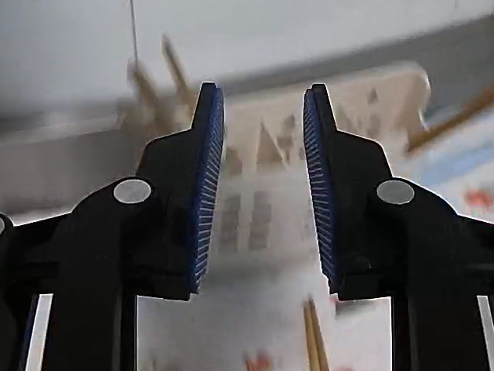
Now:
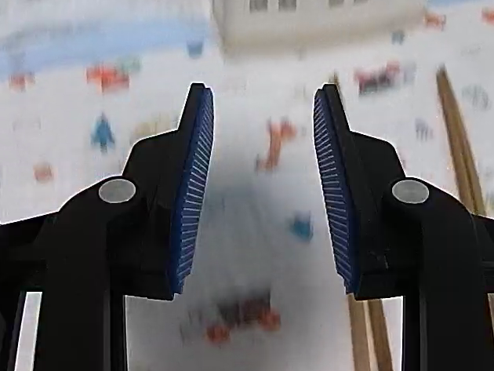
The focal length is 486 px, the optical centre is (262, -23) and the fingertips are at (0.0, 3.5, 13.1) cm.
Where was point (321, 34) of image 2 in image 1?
[293, 258]
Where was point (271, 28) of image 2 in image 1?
[243, 260]
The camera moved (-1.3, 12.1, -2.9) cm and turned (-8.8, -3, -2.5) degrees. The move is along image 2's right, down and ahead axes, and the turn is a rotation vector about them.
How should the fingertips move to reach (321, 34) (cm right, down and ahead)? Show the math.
In image 1: (293, 258)
Lens distortion: too large to triangulate
Depth by eye ≈ 39.1 cm
Right of the camera = (x − centre x) × depth / focal length = (321 − 262) × 39.1 / 486 = 4.7 cm
Down from the camera = (y − centre y) × depth / focal length = (34 − (-23)) × 39.1 / 486 = 4.6 cm
Offset = (right, down, depth) − fingertips = (4.7, 4.6, 39.1) − (0.0, 3.5, 13.1) = (4.7, 1.1, 26.0) cm
Would closing now pinch that exact spot? no
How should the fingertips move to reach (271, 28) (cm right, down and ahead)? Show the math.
In image 1: (243, 260)
Lens distortion: too large to triangulate
Depth by eye ≈ 37.6 cm
Right of the camera = (x − centre x) × depth / focal length = (271 − 262) × 37.6 / 486 = 0.7 cm
Down from the camera = (y − centre y) × depth / focal length = (28 − (-23)) × 37.6 / 486 = 3.9 cm
Offset = (right, down, depth) − fingertips = (0.7, 3.9, 37.6) − (0.0, 3.5, 13.1) = (0.7, 0.4, 24.5) cm
Would closing now pinch that exact spot? no
